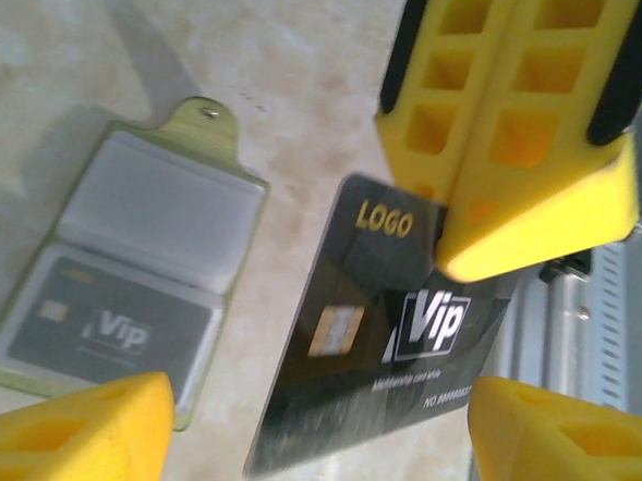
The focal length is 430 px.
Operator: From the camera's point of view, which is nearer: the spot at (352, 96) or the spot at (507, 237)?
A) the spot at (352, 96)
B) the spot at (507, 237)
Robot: B
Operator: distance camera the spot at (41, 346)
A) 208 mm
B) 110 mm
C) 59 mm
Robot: A
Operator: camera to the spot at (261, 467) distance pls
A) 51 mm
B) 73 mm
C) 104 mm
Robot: B
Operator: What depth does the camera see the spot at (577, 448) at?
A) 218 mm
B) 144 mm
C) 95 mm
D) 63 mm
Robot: D
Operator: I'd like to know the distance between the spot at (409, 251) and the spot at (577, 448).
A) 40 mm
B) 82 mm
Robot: A
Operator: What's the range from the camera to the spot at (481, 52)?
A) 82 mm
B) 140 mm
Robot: A
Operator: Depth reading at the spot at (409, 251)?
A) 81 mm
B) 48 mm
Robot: A
